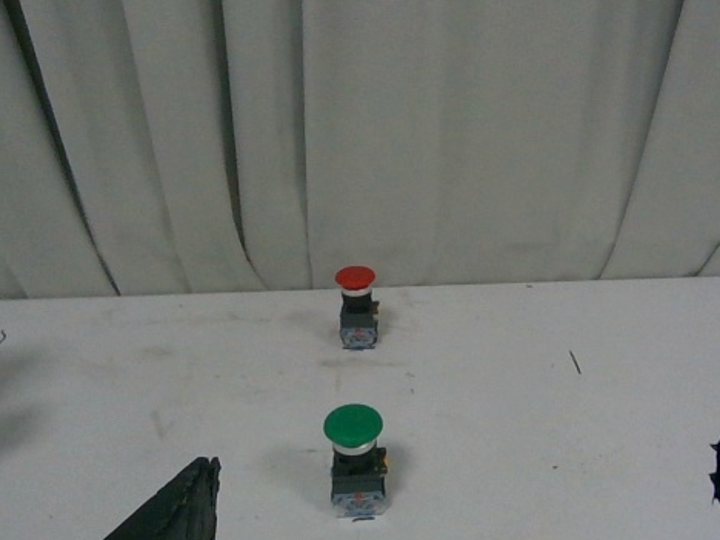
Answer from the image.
A laser rangefinder at the camera fires one pulse that strikes both the green button at 353,423 and the red-capped button at 353,277. Does the reflection off the green button at 353,423 come back earlier? Yes.
Reading the image line by line, starting at the top like a page of text, which of the red-capped button at 353,277 or the green button at 353,423 comes earlier? The red-capped button.
